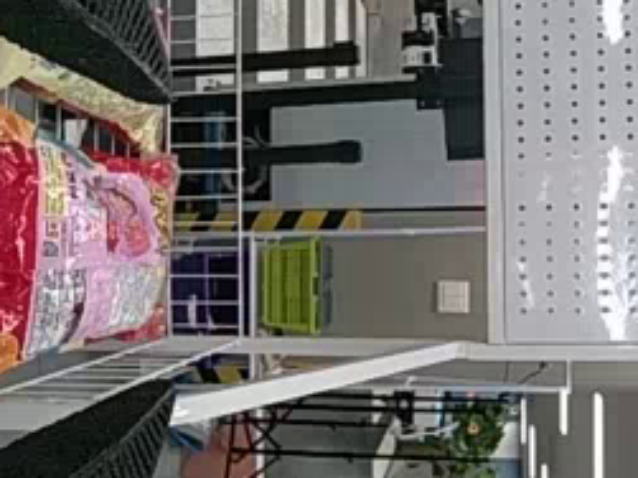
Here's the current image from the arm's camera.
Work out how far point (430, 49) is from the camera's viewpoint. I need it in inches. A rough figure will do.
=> 368 inches.
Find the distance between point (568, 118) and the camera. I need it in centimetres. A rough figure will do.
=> 49 centimetres.
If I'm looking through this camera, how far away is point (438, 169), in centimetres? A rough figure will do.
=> 221 centimetres.
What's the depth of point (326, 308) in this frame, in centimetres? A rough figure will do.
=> 219 centimetres.
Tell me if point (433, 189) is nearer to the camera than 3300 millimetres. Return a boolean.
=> True
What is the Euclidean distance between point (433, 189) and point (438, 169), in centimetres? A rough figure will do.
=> 9 centimetres.
